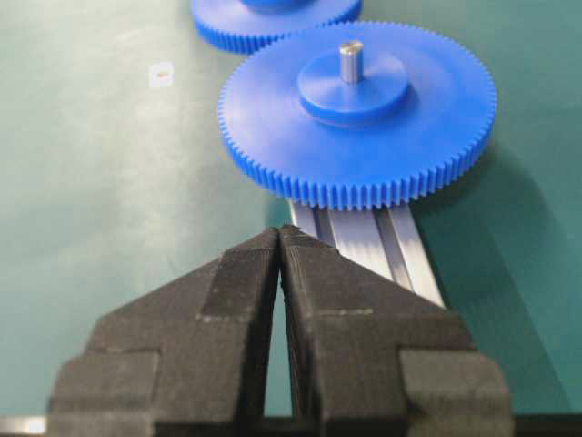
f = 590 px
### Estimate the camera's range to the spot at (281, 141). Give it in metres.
It's about 0.306 m away.

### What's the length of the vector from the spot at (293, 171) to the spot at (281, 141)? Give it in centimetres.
My estimate is 2.3 cm.

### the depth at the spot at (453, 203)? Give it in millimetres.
That's 334 mm.

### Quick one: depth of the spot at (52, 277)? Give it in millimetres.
It's roughly 331 mm from the lens.

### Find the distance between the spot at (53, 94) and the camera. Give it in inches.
I'd say 17.9 in.

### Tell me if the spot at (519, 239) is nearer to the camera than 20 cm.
No.

